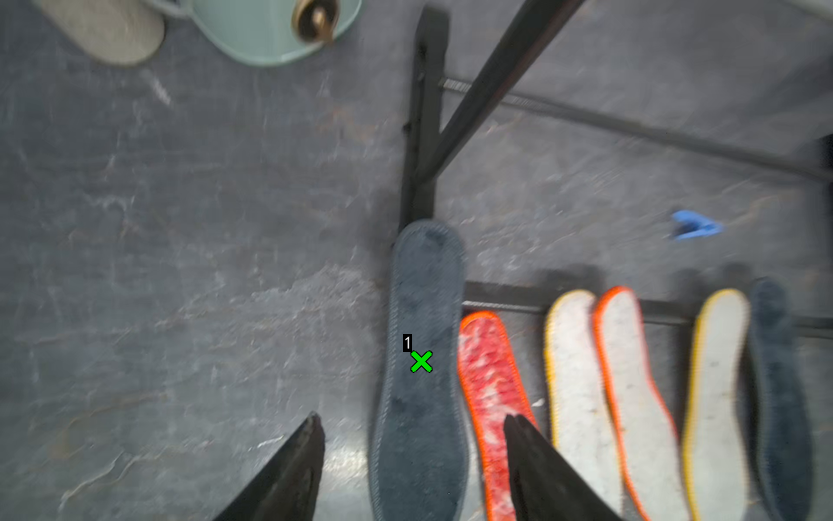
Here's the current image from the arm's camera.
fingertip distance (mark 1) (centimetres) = 12.8
